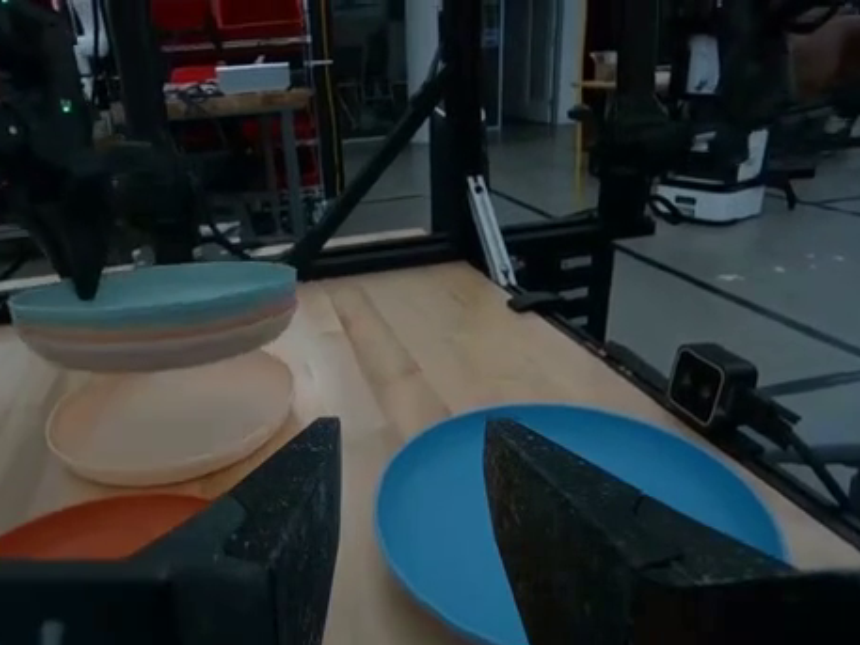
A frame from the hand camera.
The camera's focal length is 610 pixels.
Operator: State the distance between the gripper fingertips and the cream plate at 168,418.
Robot: Approximately 0.409m
